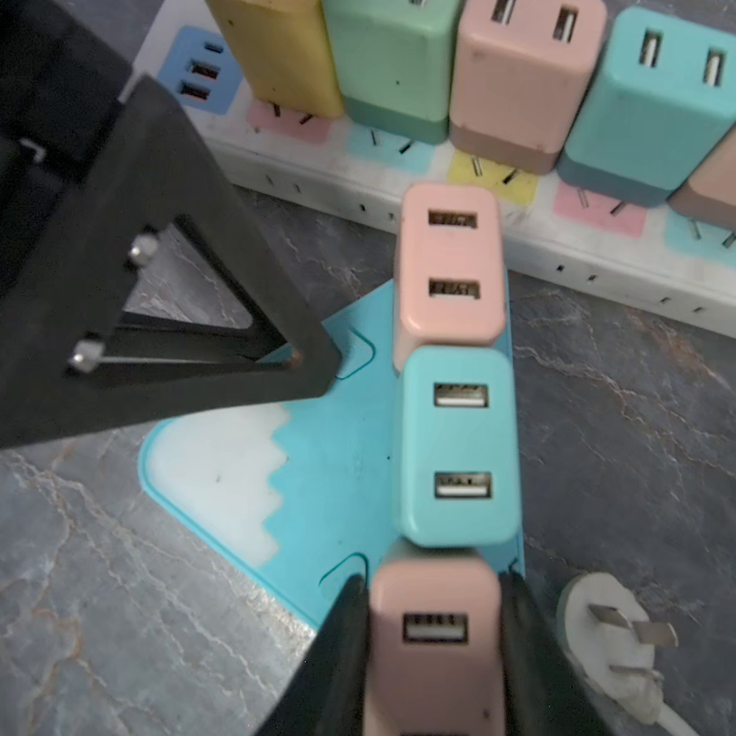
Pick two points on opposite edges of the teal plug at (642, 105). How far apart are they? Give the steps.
Actual size ≈ 4.2 cm
Edge pixels: (591, 85), (722, 137)
Size in pixels = √((722 - 591)² + (137 - 85)²) = 141 px
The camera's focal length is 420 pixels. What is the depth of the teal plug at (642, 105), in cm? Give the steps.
Depth = focal length · actual size / size in pixels = 420 · 4.2 / 141 = 12.5 cm
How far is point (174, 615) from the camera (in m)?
0.161
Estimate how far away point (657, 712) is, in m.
0.141
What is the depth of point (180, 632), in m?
0.160
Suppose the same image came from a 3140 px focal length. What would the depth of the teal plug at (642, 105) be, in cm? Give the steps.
Depth = focal length · actual size / size in pixels = 3140 · 4.2 / 141 = 93.5 cm
